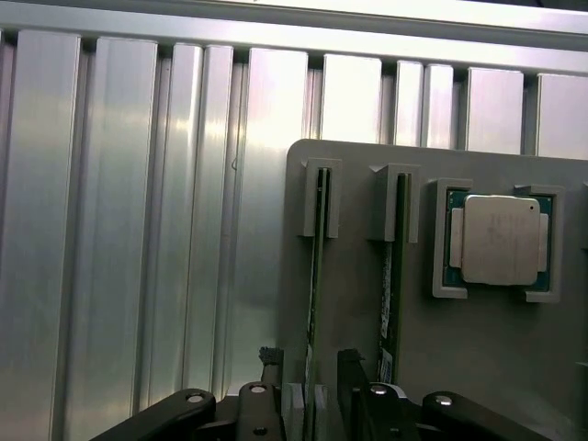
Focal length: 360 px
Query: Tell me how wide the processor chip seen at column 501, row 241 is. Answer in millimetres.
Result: My estimate is 52 millimetres.
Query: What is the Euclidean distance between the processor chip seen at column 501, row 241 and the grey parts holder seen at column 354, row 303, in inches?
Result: It comes to 3.0 inches.
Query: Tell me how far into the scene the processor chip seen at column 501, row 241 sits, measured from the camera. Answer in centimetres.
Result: Somewhere near 17.3 centimetres.
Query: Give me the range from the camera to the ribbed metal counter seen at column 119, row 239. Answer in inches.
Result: The depth is 7.3 inches.
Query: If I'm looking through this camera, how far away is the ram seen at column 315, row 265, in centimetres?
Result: I'd estimate 16.8 centimetres.
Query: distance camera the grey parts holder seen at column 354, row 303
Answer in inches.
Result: Somewhere near 7.2 inches.
